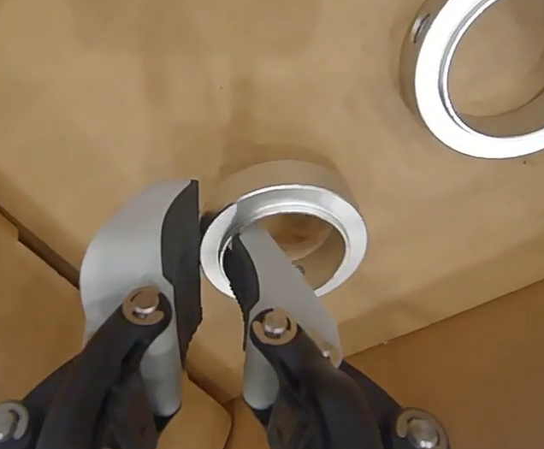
Operator: What's the camera-distance offset of the spot at pixel (352, 335) beyond the spot at pixel (51, 141)? No need to be exact.
Robot: Along the optical axis, the spot at pixel (352, 335) is offset behind the spot at pixel (51, 141) by 0.04 m.
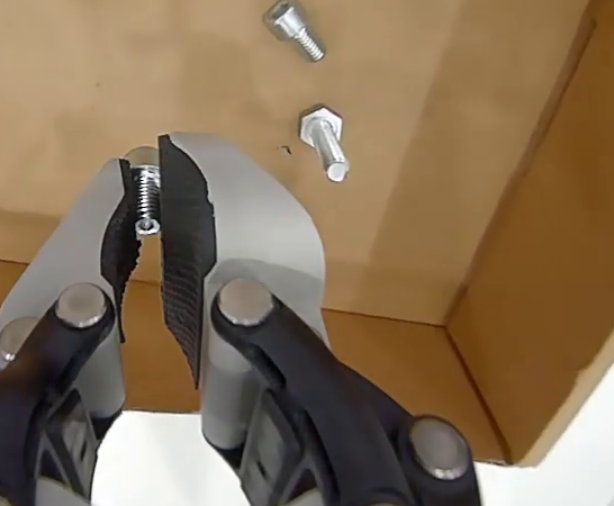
Operator: What's the camera-distance offset of the spot at pixel (361, 33) beyond the spot at pixel (273, 484)? No need to be exact.
Robot: Along the optical axis, the spot at pixel (361, 33) is offset behind the spot at pixel (273, 484) by 0.09 m.
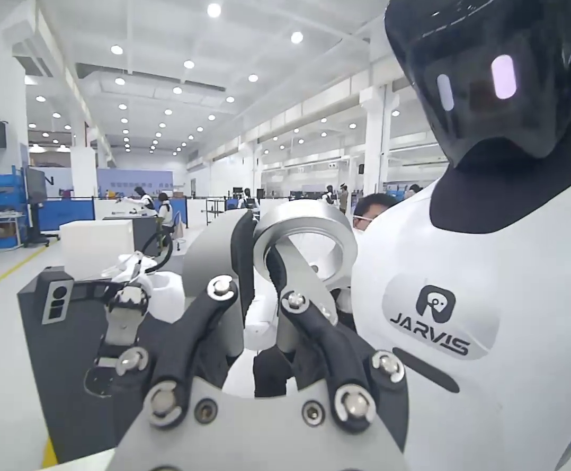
Operator: What's the camera-distance offset of the spot at pixel (181, 191) beyond the spot at pixel (327, 43)? No need to be exact.
Robot: Along the optical axis, the spot at pixel (181, 191) is offset behind the spot at pixel (327, 43) by 1.52 m.
